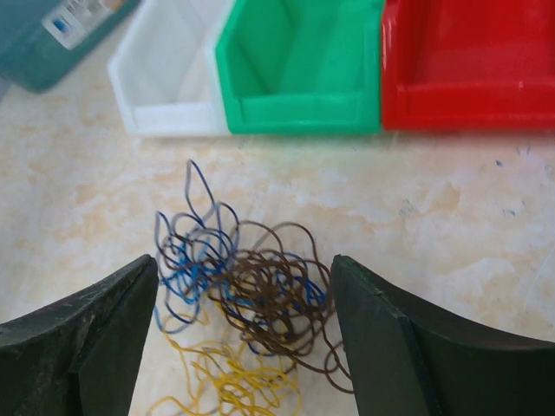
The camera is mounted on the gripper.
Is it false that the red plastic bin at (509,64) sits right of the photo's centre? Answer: no
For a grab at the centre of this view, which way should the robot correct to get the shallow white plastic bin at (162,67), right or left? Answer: left
